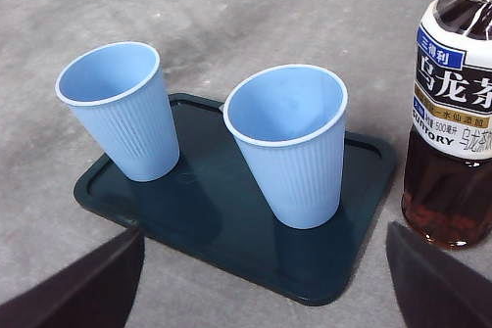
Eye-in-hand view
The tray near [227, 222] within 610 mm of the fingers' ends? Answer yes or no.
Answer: Yes
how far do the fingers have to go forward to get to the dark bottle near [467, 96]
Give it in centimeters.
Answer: 11
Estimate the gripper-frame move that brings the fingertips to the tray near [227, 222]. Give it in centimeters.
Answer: left 3, down 13 and forward 21
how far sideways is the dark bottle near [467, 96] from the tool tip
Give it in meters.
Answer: right 0.10
